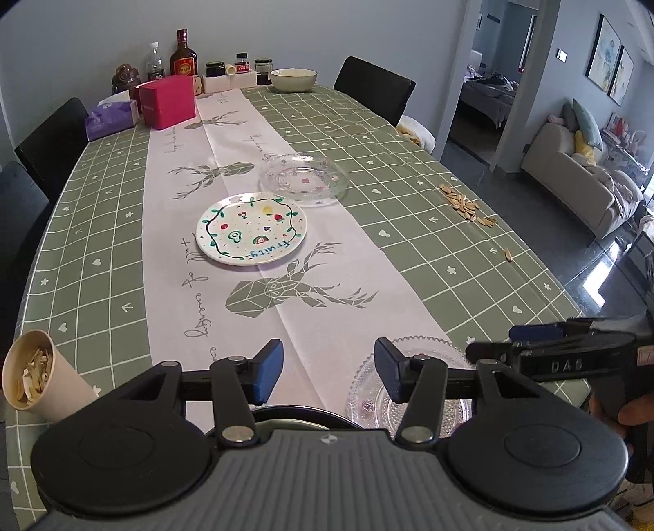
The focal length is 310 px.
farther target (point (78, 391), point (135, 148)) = point (135, 148)
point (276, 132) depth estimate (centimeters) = 62.0
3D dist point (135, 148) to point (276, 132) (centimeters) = 33.7
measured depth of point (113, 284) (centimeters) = 31.1
